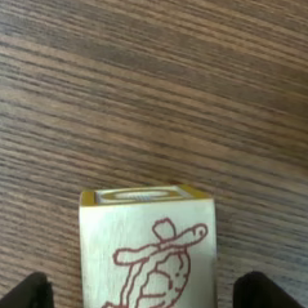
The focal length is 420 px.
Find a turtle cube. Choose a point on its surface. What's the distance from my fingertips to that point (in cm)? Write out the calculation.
Where the fingertips would meet: pixel (147, 294), depth ≈ 9.5 cm
Turtle cube: pixel (148, 263), depth ≈ 9.0 cm
Forward = object depth - fingertip depth = 9.0 - 9.5 = -0.5 cm
Right of the fingertips ≈ 0.0 cm
Down from the fingertips ≈ -0.9 cm
Total distance = √(forward² + right² + down²) = √((-0.5)² + 0.0² + (-0.9)²) = 1.0 cm
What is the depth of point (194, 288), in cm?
9.1
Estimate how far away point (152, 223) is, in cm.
9.0
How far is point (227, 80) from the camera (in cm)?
12.6
